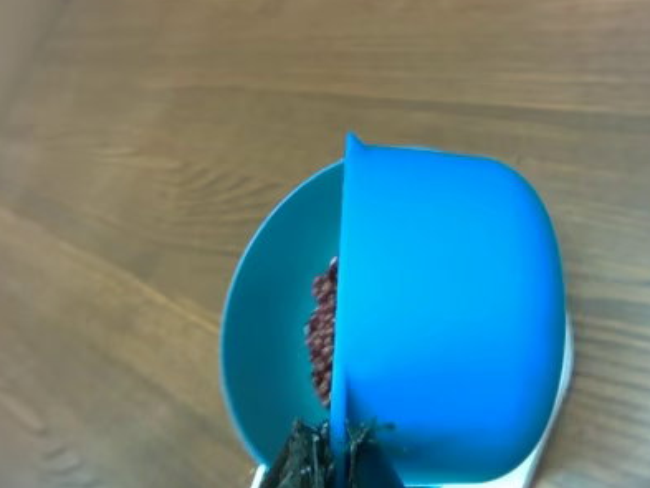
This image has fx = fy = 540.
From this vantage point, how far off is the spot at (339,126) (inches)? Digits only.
17.4

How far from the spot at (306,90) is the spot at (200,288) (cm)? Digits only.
19.7

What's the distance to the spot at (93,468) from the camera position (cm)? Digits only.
45.1

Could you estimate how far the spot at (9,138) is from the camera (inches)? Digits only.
31.6

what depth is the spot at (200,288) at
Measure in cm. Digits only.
46.1

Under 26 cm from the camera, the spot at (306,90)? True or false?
False

